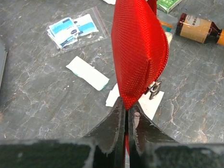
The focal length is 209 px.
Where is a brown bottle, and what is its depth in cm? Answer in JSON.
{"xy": [200, 30], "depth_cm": 39.2}
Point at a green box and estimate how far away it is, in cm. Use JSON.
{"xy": [169, 0], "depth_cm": 45.3}
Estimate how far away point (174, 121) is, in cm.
35.9
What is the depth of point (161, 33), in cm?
11.2
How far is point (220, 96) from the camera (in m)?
0.374
